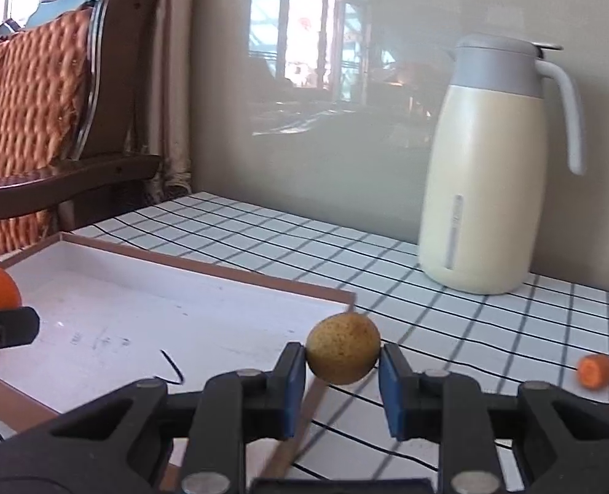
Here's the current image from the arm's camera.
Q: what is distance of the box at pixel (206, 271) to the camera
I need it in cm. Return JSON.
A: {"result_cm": 40.5}
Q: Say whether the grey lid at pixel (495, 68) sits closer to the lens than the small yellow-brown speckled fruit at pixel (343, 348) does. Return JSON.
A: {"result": false}
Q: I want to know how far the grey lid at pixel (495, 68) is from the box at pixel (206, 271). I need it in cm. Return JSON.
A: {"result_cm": 33.8}
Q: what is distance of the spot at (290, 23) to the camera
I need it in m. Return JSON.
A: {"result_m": 0.664}
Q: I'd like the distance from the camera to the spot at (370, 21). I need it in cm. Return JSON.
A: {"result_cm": 59.4}
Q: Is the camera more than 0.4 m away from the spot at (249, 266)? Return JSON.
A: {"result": true}
